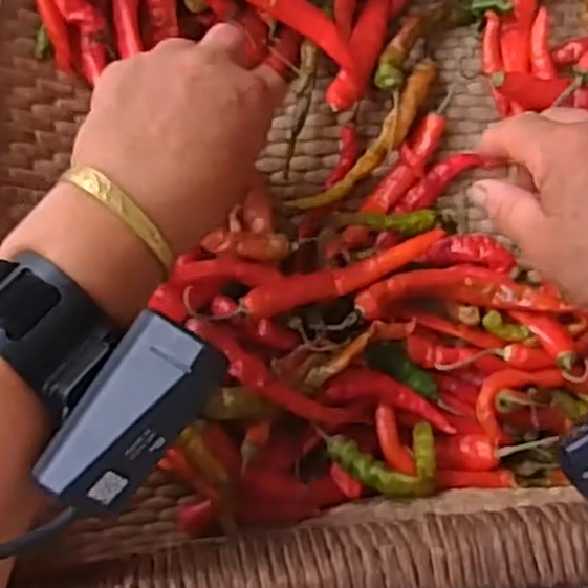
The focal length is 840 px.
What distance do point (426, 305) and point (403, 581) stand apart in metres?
0.157

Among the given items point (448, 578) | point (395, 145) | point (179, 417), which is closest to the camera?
point (179, 417)

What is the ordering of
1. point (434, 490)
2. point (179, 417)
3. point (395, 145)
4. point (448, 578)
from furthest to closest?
point (395, 145)
point (434, 490)
point (448, 578)
point (179, 417)

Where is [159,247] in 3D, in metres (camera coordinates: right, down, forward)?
(-0.051, -0.018, 0.319)

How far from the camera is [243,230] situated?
1.441ft

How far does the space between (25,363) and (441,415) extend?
0.208 metres

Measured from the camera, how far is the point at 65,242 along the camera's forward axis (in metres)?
0.306

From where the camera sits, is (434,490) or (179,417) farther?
(434,490)

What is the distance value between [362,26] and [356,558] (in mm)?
274

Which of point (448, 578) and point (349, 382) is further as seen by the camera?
point (349, 382)

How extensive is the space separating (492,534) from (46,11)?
32.4 cm

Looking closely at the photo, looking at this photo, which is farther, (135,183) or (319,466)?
(319,466)

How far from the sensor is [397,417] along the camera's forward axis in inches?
16.62

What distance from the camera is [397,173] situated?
0.447 metres

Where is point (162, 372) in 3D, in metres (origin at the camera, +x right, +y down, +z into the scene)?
(-0.044, 0.026, 0.286)

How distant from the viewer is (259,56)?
45.4 centimetres

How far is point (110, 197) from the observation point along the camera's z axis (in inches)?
12.28

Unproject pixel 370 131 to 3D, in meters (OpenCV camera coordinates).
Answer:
(0.043, -0.090, 0.461)

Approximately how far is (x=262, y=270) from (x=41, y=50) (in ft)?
0.533

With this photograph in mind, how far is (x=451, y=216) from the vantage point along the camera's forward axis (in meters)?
0.449

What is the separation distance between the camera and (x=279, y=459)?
0.408 meters

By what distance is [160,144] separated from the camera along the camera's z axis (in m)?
0.327

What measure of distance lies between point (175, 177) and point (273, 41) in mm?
164
